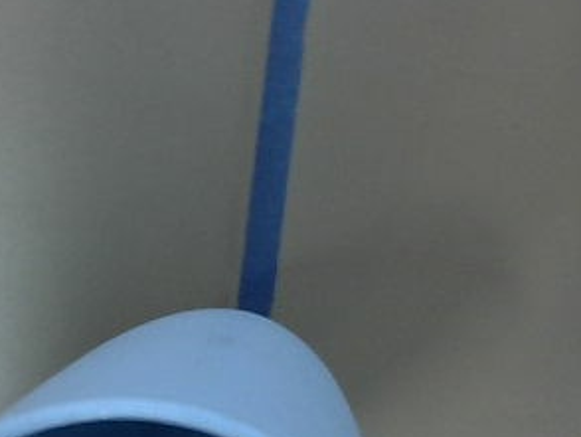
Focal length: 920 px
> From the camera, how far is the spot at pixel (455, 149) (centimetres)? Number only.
25.6
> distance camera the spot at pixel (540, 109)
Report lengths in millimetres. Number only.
256
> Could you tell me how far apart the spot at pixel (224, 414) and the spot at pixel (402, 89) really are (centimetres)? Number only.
14.6
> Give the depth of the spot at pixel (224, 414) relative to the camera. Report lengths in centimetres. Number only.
13.1
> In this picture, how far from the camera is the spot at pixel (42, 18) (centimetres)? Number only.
25.3
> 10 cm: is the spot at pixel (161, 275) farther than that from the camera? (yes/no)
yes
